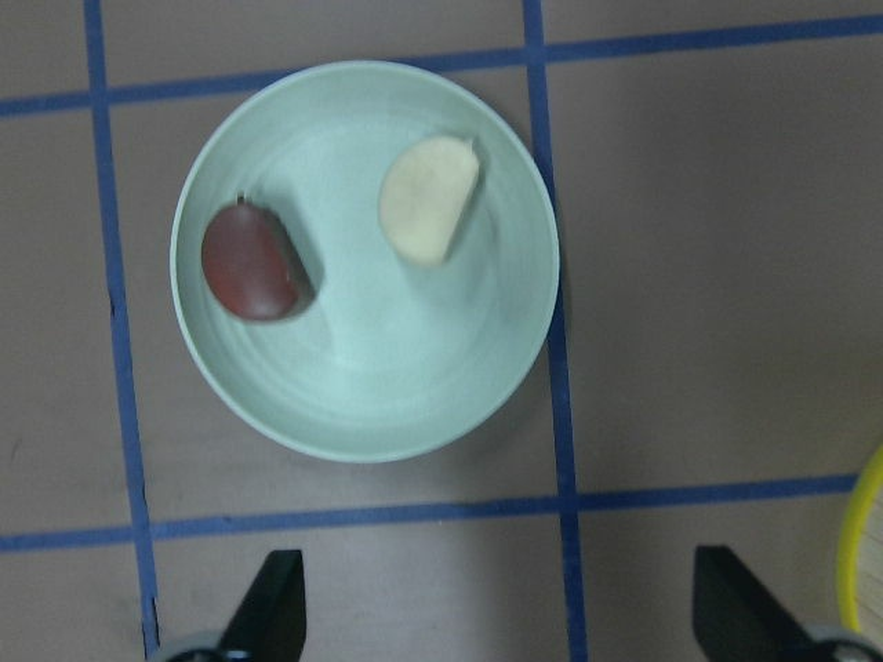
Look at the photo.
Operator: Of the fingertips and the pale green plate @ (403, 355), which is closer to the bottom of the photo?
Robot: The fingertips
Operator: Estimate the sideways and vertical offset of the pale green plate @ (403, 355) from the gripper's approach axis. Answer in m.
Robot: Left: 0.035 meters; up: 0.025 meters
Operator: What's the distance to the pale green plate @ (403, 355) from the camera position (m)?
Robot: 0.349 meters
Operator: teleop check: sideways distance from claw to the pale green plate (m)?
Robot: Left: 0.035 meters
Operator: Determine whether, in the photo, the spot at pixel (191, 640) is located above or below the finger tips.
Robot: Below
